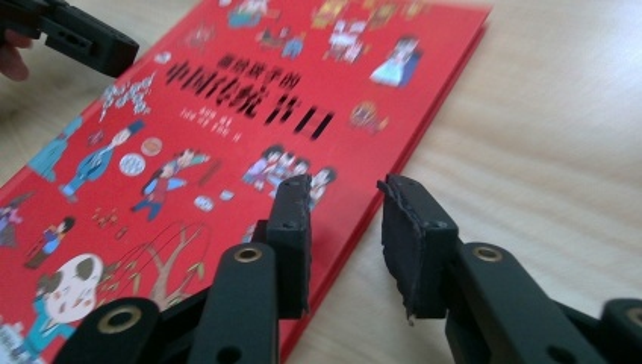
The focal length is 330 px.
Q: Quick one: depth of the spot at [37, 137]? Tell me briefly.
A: The camera is separated from the spot at [37, 137] by 205 millimeters.
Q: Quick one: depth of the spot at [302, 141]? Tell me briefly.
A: The distance from the camera to the spot at [302, 141] is 147 millimeters.
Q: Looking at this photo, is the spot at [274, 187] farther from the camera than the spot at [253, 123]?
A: no
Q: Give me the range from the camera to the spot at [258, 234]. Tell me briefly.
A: The depth of the spot at [258, 234] is 82 millimeters.
